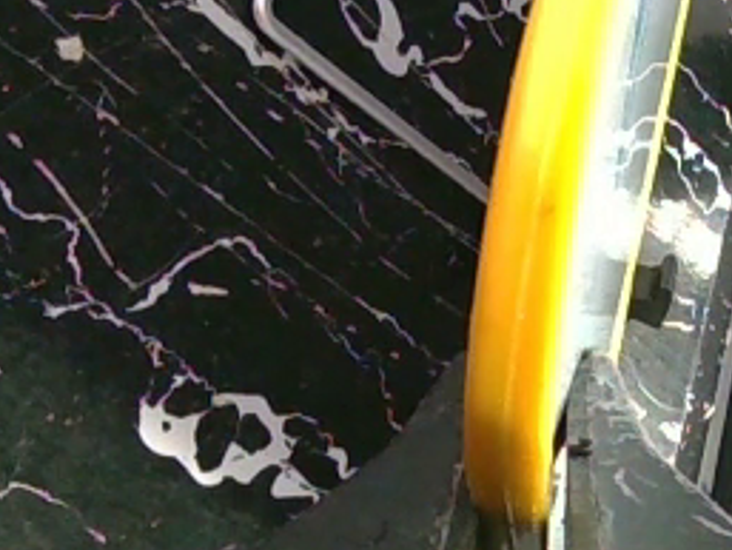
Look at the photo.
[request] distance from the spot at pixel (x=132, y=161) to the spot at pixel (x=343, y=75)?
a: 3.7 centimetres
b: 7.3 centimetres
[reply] b: 7.3 centimetres
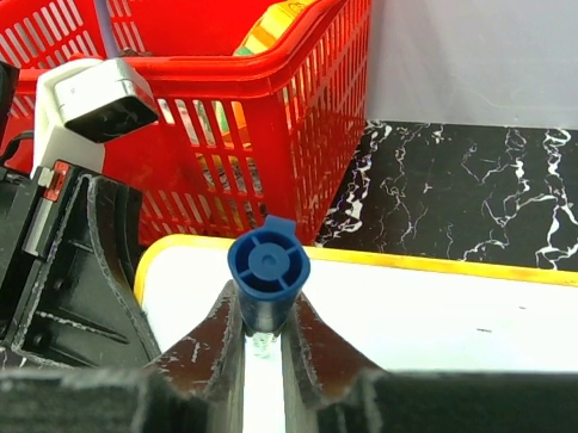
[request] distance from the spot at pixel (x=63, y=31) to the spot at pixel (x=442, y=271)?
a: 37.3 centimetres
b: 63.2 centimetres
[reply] b: 63.2 centimetres
